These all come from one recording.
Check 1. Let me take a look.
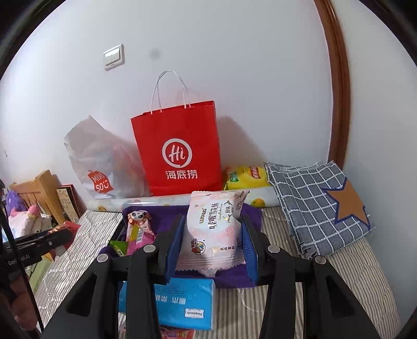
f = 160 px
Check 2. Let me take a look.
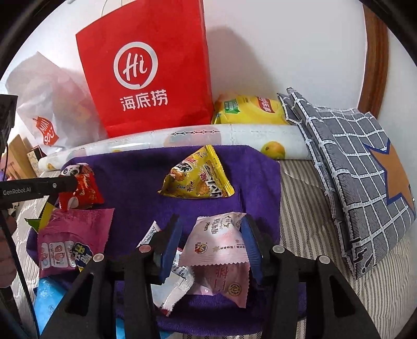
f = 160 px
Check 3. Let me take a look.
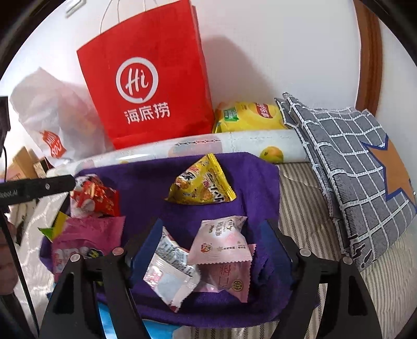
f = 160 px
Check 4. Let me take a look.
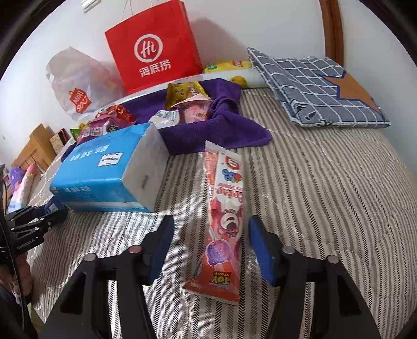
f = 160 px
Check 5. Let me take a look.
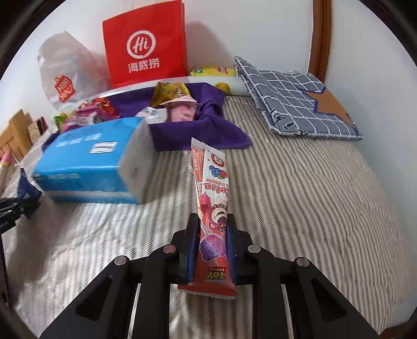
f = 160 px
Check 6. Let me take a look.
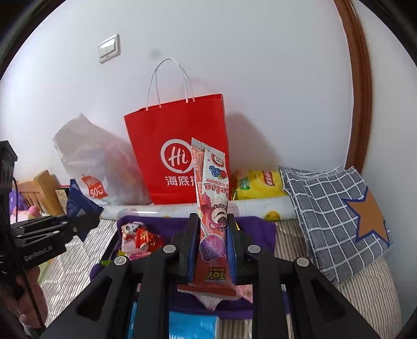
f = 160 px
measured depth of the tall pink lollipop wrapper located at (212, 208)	11.0 cm.
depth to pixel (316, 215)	27.8 cm.
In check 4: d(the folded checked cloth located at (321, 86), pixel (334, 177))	23.2 cm.
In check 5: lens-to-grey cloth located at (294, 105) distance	27.0 cm.
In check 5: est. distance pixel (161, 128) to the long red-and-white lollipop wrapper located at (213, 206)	12.4 cm.
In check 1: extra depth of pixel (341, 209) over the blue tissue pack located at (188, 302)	14.4 cm.
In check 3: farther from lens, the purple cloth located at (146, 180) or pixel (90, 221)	The purple cloth located at (146, 180).
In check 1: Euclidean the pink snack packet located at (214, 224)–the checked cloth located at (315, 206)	36.2 cm.
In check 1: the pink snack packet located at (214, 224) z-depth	10.4 cm.
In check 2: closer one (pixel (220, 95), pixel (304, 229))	Pixel (304, 229).
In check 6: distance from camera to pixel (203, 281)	8.3 cm.
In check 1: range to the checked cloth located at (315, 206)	34.7 cm.
